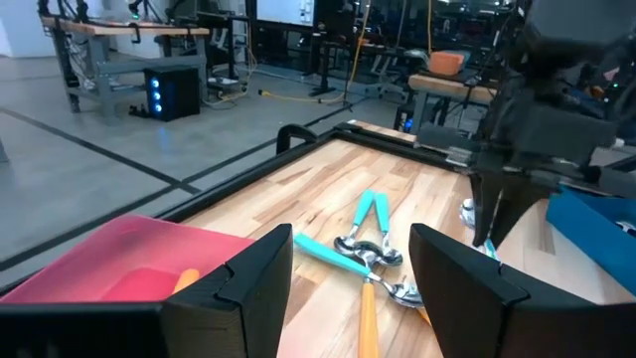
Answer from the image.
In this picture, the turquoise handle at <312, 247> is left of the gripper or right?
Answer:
left
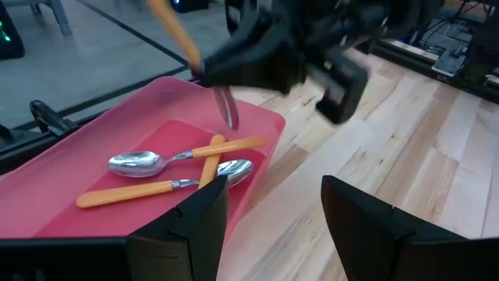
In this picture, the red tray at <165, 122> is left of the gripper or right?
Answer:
left
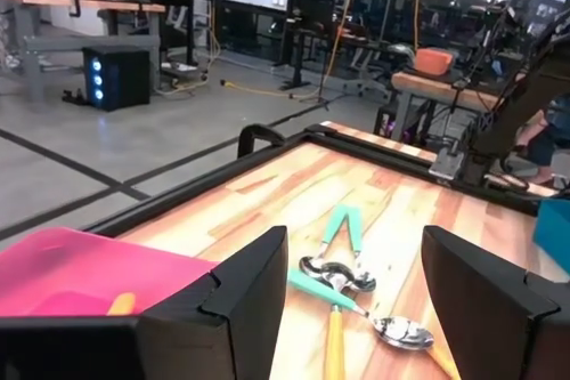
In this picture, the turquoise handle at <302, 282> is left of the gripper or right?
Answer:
left
